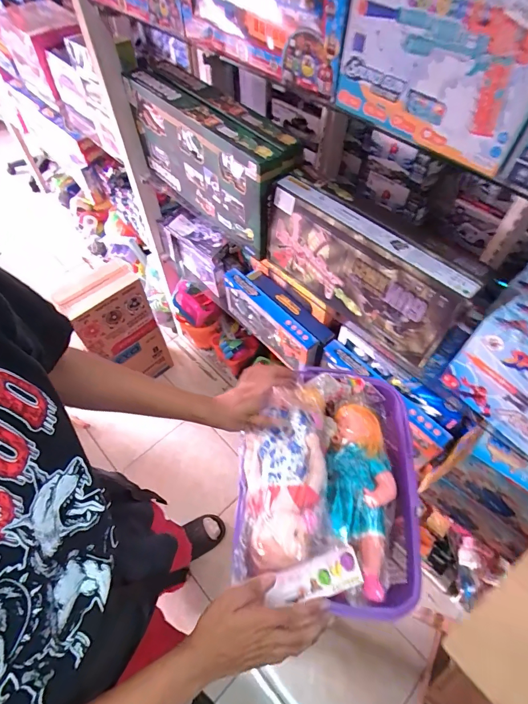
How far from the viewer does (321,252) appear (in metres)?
0.767

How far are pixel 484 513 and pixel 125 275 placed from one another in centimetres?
124.0

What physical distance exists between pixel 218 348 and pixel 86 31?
1.036m

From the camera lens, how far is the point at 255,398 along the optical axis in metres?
0.640

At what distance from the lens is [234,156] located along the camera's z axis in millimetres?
771

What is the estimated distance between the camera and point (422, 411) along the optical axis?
873 mm

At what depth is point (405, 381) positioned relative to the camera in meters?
0.867

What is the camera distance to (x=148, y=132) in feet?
3.295

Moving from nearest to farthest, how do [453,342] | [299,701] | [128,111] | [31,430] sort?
1. [31,430]
2. [453,342]
3. [128,111]
4. [299,701]

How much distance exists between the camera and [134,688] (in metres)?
0.406

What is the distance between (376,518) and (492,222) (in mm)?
678

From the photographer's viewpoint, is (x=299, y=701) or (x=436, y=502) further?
(x=299, y=701)

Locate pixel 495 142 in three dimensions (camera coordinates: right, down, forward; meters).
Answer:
(0.256, -0.232, 0.417)

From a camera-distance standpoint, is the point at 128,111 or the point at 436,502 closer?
the point at 436,502

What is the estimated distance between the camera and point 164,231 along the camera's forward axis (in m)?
1.294

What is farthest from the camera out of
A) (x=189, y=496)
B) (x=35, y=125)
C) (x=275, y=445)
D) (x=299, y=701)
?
(x=35, y=125)

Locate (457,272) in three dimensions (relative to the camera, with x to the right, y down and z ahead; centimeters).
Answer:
(32.4, -13.3, 62.9)

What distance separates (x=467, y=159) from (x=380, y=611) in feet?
1.995

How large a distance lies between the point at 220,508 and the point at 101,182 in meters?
1.328

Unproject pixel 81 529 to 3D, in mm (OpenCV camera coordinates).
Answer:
(-177, 173, 365)

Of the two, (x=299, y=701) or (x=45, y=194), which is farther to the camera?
(x=45, y=194)

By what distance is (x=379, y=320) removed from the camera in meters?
0.753

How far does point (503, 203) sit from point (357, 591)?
78.7cm
